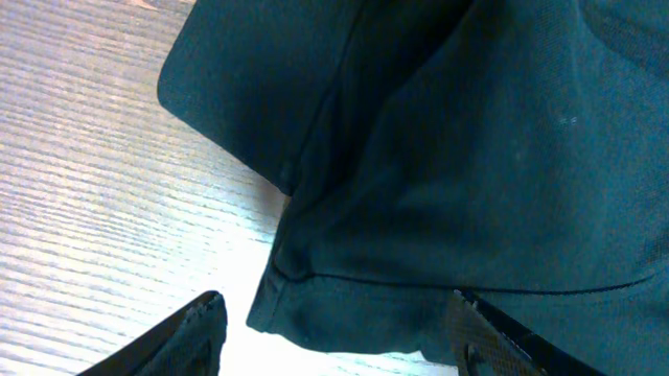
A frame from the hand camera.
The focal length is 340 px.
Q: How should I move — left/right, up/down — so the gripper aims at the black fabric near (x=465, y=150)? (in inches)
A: right: 2.1 in, up: 1.0 in
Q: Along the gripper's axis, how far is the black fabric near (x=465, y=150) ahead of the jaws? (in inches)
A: 2.5 in
